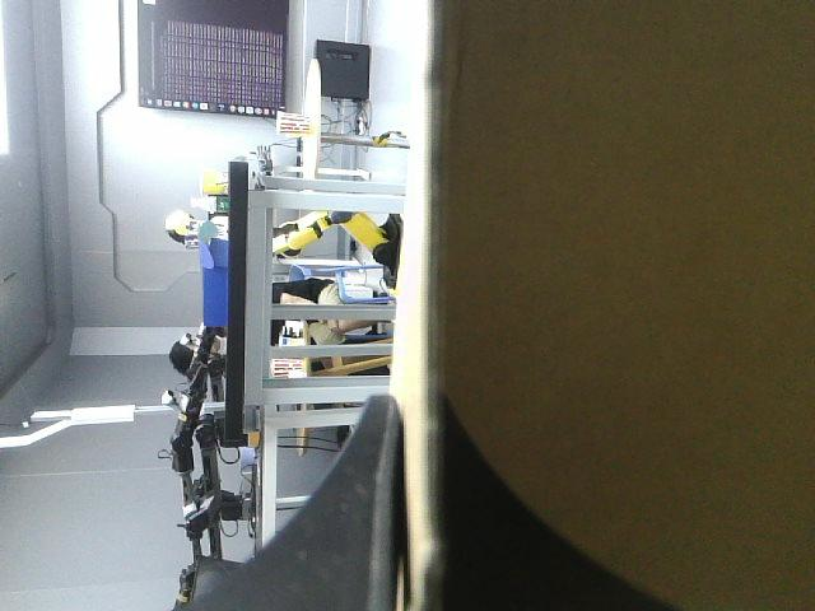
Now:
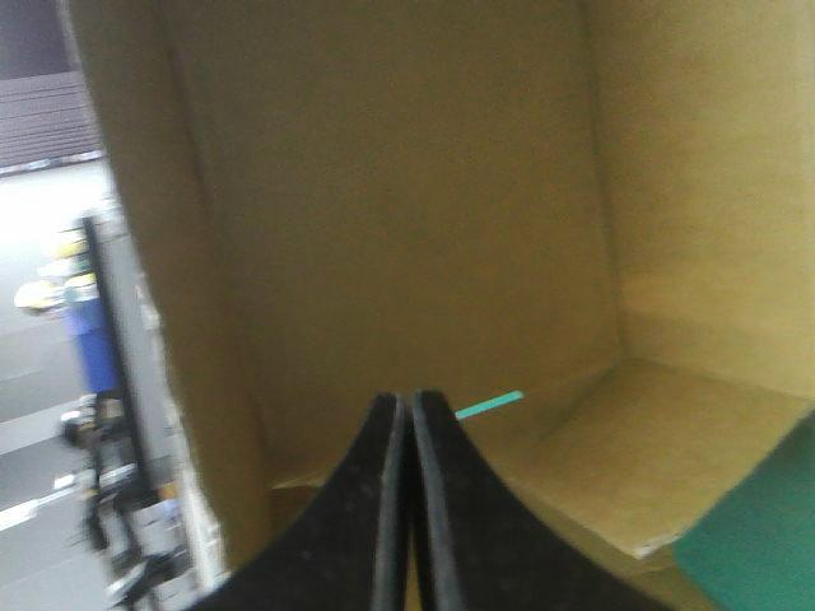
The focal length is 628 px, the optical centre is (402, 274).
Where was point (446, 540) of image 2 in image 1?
on the gripper
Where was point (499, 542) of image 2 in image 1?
on the gripper
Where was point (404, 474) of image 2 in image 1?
on the gripper
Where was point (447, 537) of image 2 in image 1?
on the gripper
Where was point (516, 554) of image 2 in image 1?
on the gripper
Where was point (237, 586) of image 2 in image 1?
on the gripper
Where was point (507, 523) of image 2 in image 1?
on the gripper
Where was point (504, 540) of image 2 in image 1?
on the gripper
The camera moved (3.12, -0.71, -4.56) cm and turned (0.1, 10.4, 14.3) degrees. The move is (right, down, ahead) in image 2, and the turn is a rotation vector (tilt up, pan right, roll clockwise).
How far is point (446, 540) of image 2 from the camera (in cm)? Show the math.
Same point in image 1: it moves with the camera, so can't triangulate
Estimated depth: about 7.1 cm
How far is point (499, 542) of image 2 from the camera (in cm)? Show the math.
Same point in image 1: it moves with the camera, so can't triangulate
Estimated depth: about 7.0 cm
